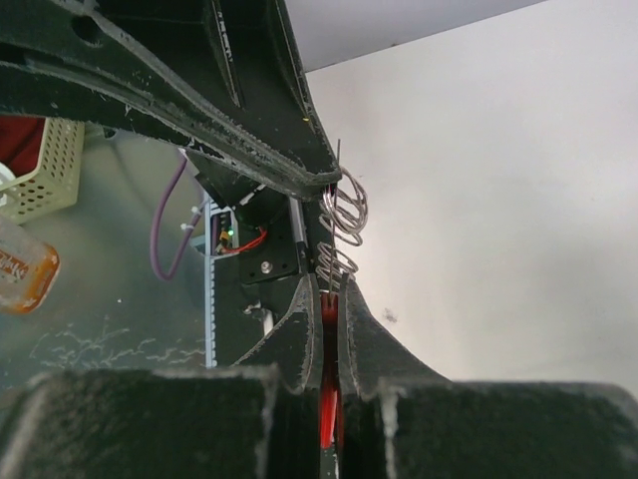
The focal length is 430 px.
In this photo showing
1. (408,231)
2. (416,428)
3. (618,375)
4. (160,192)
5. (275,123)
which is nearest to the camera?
(416,428)

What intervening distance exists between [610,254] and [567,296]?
0.066 meters

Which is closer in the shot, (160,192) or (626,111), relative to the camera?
(626,111)

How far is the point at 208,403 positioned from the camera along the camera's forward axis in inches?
1.26

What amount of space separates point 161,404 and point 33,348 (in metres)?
0.633

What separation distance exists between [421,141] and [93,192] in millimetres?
494

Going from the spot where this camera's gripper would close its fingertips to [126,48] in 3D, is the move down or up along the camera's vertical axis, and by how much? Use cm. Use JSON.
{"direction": "up", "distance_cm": 7.0}

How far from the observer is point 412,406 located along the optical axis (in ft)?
0.103

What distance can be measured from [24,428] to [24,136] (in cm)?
83.9

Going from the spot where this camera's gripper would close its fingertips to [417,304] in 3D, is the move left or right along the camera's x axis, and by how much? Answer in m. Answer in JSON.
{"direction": "right", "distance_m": 0.100}

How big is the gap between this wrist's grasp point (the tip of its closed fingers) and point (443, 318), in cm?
32.3

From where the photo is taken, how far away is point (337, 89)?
2.123ft

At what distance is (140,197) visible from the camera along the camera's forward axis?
63.5cm

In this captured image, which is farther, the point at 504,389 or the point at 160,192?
the point at 160,192

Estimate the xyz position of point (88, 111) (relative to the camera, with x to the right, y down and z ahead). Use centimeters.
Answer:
(-7.5, -4.2, 14.3)

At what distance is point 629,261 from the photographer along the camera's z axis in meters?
0.417

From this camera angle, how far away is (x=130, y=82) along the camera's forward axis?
128mm

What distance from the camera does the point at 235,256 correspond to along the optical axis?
1.751 feet

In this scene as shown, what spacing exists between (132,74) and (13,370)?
0.564 meters

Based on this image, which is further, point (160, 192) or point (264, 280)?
point (160, 192)

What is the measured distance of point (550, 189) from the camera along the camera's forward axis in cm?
47.8

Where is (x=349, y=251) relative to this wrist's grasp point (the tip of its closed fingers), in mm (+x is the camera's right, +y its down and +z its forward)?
(32, -2, 358)

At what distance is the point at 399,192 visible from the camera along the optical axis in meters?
0.529

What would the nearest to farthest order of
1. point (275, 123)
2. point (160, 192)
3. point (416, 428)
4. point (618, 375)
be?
point (416, 428), point (275, 123), point (618, 375), point (160, 192)

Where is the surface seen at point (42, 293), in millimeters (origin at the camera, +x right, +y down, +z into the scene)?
(-361, 71, 572)

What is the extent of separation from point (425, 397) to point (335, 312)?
80 mm

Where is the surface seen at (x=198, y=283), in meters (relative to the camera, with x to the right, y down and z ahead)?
(-0.147, 0.054, 0.533)
